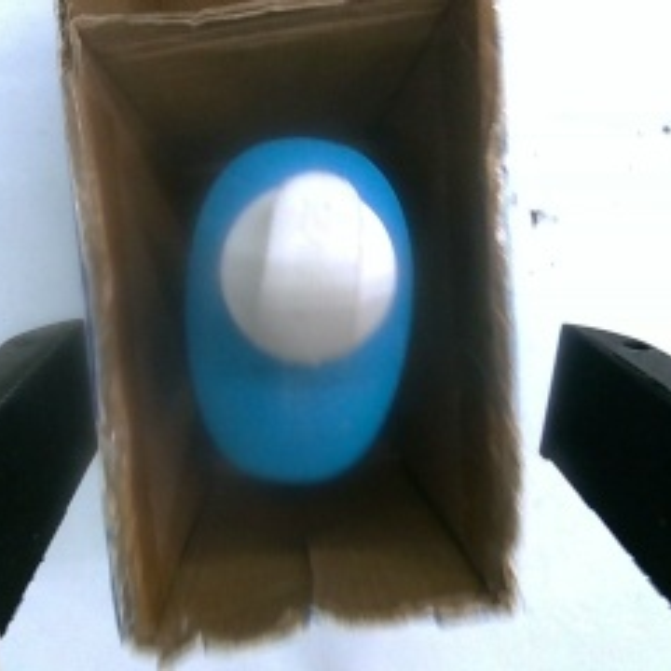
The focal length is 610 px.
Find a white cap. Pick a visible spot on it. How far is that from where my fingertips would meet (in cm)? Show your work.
Where the fingertips would meet: pixel (312, 376), depth ≈ 11.4 cm
White cap: pixel (297, 311), depth ≈ 10.7 cm
Ahead = object depth - fingertip depth = 10.7 - 11.4 = -0.7 cm
Right of the fingertips ≈ -0.3 cm
Down from the fingertips ≈ -1.2 cm
Straight-line distance = sqrt(ahead^2 + right^2 + down^2) = sqrt((-0.7)^2 + (-0.3)^2 + (-1.2)^2) = 1.4 cm
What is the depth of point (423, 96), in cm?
17.3
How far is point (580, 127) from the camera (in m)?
0.296
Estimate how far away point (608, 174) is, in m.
0.296
